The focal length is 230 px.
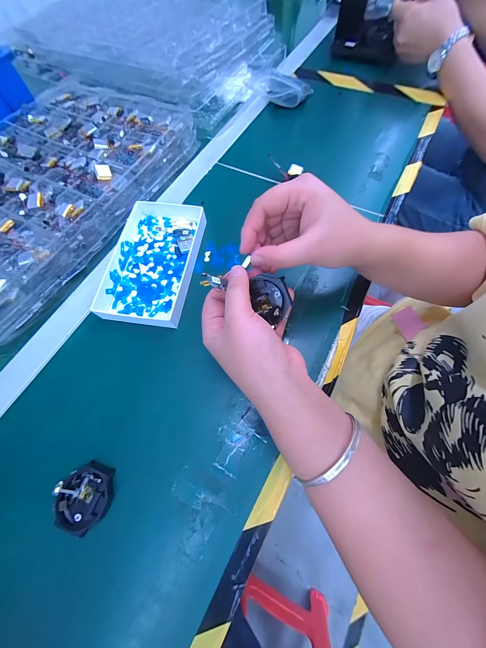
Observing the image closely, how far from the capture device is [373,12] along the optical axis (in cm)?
47.2

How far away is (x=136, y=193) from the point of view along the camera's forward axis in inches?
14.14

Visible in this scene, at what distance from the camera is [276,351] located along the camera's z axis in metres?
0.167

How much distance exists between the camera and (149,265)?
12.77 inches

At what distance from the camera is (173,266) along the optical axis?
1.057 feet

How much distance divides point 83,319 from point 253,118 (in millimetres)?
468

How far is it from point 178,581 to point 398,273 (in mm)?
398

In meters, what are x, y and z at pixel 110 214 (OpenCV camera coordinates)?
(-0.189, -0.157, 0.346)

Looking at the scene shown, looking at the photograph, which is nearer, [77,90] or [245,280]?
[245,280]

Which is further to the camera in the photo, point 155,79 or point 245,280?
point 155,79

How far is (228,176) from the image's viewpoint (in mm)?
393

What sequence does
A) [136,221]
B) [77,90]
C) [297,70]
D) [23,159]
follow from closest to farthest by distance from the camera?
[136,221]
[23,159]
[77,90]
[297,70]

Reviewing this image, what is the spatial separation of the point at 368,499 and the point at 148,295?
29.8 cm

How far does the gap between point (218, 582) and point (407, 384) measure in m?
0.264

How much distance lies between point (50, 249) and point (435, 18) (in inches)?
28.09

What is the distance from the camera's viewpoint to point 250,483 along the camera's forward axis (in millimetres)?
222

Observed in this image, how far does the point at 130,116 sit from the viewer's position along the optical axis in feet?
1.326

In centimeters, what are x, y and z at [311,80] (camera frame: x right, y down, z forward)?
(14.1, -48.8, 47.3)

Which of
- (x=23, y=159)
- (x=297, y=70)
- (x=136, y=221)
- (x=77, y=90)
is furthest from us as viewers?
(x=297, y=70)

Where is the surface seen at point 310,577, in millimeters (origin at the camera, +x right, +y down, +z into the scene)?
(227, 844, 763)

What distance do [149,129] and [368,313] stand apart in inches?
19.16

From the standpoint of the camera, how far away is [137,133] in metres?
0.377

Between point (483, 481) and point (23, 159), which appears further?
point (23, 159)
